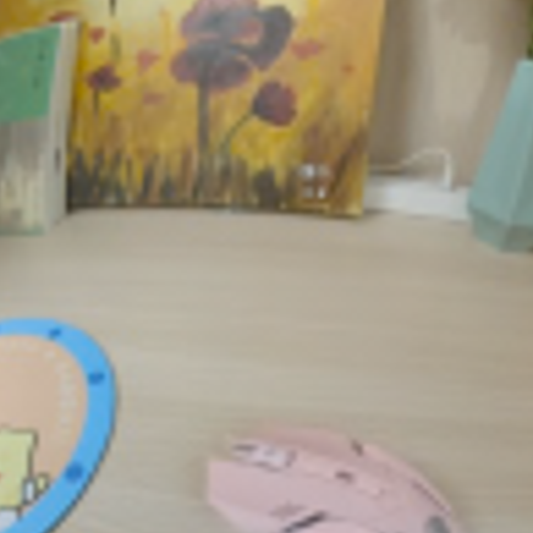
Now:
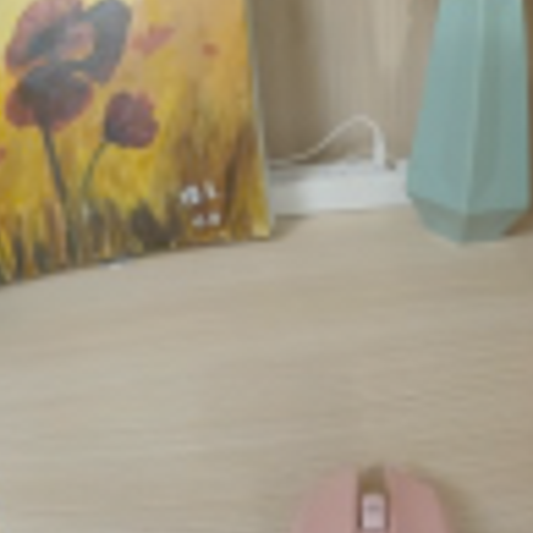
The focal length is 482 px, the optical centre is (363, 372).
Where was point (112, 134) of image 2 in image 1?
[258, 110]
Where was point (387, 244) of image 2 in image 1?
[446, 240]
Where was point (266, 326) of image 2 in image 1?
[357, 269]
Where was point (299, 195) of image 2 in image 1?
[383, 195]
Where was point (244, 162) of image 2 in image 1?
[354, 157]
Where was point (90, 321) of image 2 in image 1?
[210, 242]
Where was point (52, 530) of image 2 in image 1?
[172, 359]
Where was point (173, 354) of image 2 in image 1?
[284, 272]
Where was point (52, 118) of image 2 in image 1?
[210, 83]
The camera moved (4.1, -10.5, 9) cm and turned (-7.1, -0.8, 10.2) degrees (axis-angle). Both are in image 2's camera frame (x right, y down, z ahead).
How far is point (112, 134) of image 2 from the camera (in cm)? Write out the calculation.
In image 1: (258, 110)
Lens distortion: too large to triangulate
Depth by eye: about 28.7 cm
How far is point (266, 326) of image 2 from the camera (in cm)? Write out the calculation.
In image 1: (357, 269)
Lens distortion: small
Corrected for the turn = (357, 269) rotated by (7.1, 0.8, -10.2) degrees = (339, 207)
Parallax in y = 207 - 326 = -119 px
Pixels from centre = 207 - 372 = -165 px
Depth = (focal length * move down - pixels from centre * move ahead) / parallax = (482 * (-10.5) - (-165) * 9) / (-119) = (-5061 - (-1485)) / (-119) = -3576 / (-119) = 30.1 cm
